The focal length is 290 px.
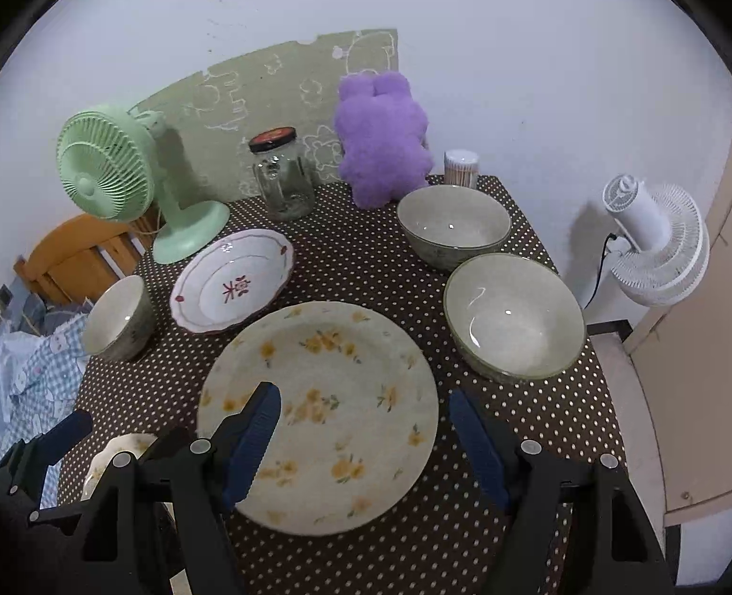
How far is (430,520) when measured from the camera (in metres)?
0.17

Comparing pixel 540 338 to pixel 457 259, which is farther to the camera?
pixel 457 259

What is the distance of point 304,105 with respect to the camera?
0.41 m

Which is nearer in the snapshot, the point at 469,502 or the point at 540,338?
the point at 469,502

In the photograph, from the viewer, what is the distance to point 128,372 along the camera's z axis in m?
0.29

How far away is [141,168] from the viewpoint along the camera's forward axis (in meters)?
0.28

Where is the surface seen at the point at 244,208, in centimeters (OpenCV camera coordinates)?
(-23.1, -17.2, 50.4)

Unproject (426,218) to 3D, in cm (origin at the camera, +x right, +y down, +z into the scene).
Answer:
(7.2, -9.5, 33.6)

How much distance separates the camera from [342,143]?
402 millimetres

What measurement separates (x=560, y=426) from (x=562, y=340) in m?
0.08

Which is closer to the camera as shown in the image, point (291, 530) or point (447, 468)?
point (291, 530)

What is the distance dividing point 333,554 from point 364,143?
1.551ft

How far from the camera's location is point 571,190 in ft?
1.67

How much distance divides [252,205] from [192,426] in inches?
15.96

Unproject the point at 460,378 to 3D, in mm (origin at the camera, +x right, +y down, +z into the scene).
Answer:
(87, 74, 250)

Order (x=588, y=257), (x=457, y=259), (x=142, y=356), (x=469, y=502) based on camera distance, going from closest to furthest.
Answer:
(x=469, y=502) < (x=457, y=259) < (x=142, y=356) < (x=588, y=257)

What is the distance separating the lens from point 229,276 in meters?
0.37

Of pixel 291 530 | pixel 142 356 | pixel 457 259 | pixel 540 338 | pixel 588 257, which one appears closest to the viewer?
pixel 291 530

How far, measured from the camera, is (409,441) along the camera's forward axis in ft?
0.62

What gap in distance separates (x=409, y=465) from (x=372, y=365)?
3.76 inches

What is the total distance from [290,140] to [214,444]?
0.39m

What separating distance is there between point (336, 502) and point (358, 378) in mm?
112

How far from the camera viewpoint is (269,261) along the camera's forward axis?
370 millimetres
